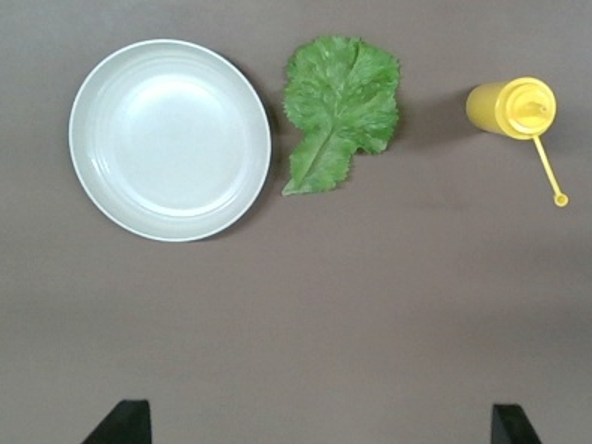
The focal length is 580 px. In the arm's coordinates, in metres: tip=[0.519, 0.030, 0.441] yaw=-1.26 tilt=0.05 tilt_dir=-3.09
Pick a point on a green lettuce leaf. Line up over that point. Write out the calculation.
Green lettuce leaf: pixel (342, 80)
Spot straight below the gripper: (355, 194)
Error right in the image: about -0.011 m
Error up in the image: about 0.116 m
Image right, in the arm's axes = (cos(yaw), sin(yaw)) = (cos(-1.26), sin(-1.26)) = (0.306, -0.952)
Image up, in the arm's axes = (-sin(yaw), cos(yaw)) = (0.952, 0.306)
Move = error right * image right + error up * image up = -0.011 * (0.306, -0.952) + 0.116 * (0.952, 0.306) = (0.107, 0.046) m
Target = tip + move = (0.519, 0.030) + (0.107, 0.046) = (0.626, 0.076) m
Distance to move = sqrt(0.107^2 + 0.046^2) = 0.116 m
Lined up already (within 0.02 m)? 0.116 >= 0.02, so no
